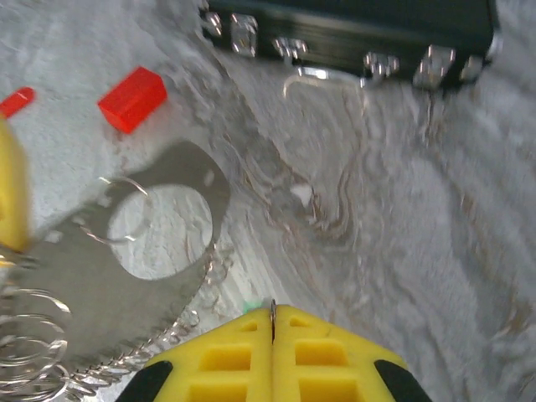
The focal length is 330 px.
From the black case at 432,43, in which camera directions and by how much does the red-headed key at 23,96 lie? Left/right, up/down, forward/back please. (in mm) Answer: left 411 millimetres, down 39 millimetres and forward 33 millimetres
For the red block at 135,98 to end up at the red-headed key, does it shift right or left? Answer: left
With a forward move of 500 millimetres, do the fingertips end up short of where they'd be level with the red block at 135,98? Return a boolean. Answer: false
